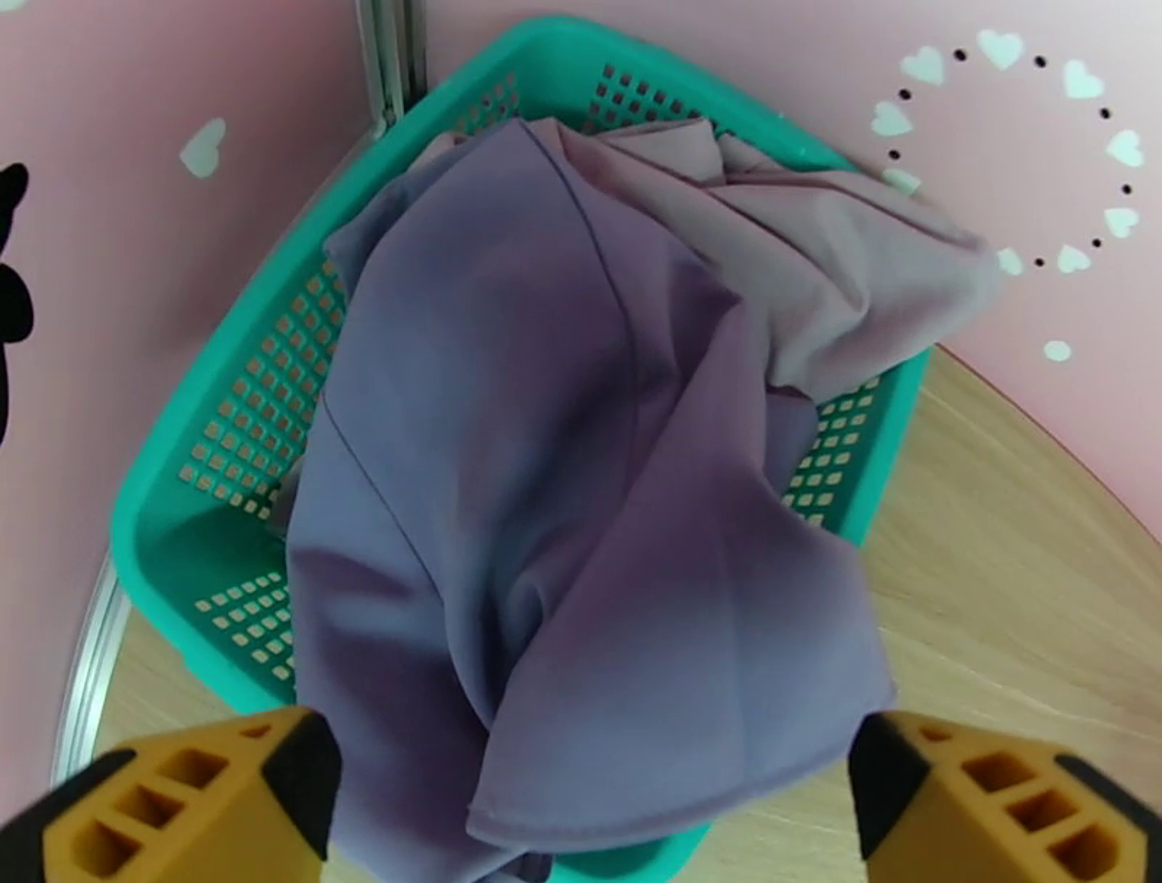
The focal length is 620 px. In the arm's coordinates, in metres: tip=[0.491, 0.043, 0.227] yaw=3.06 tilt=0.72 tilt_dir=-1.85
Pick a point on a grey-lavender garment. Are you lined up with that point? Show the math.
Grey-lavender garment: pixel (574, 636)
Spot straight below the gripper: (561, 706)
Error right in the image: about 0.004 m
Error up in the image: about 0.016 m
Image right, in the arm's axes = (cos(yaw), sin(yaw)) = (cos(3.06), sin(3.06)) = (-0.997, 0.082)
Image up, in the arm's axes = (-sin(yaw), cos(yaw)) = (-0.082, -0.997)
Move = error right * image right + error up * image up = 0.004 * (-0.997, 0.082) + 0.016 * (-0.082, -0.997) = (-0.005, -0.016) m
Target = tip + move = (0.491, 0.043) + (-0.005, -0.016) = (0.486, 0.027) m
Length of the move = sqrt((-0.005)^2 + (-0.016)^2) = 0.017 m
Lined up (within 0.02 m)? 0.017 < 0.02, so yes
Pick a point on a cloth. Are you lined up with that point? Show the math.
Cloth: pixel (853, 273)
Spot straight below the gripper: (561, 706)
Error right in the image: about 0.142 m
Error up in the image: about 0.166 m
Image right, in the arm's axes = (cos(yaw), sin(yaw)) = (cos(3.06), sin(3.06)) = (-0.997, 0.082)
Image up, in the arm's axes = (-sin(yaw), cos(yaw)) = (-0.082, -0.997)
Move = error right * image right + error up * image up = 0.142 * (-0.997, 0.082) + 0.166 * (-0.082, -0.997) = (-0.155, -0.154) m
Target = tip + move = (0.491, 0.043) + (-0.155, -0.154) = (0.336, -0.111) m
Length of the move = sqrt((-0.155)^2 + (-0.154)^2) = 0.218 m
Lined up (within 0.02 m)? 0.218 >= 0.02, so no
